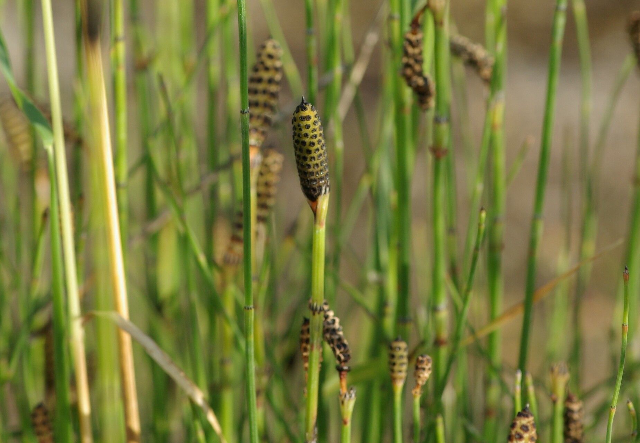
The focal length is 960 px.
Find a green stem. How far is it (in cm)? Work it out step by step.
Location: (464, 304)
Edge pixels: (440, 397), (486, 212)
Span in the image = √((486 - 440)² + (397 - 212)²) = 191 px
Actual span ≈ 4.8 cm
Depth = focal length × actual span / span in the image = 960 × 4.8 / 191 = 24.1 cm
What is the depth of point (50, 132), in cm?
21.5
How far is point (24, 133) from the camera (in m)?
0.297
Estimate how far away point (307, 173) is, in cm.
19.5
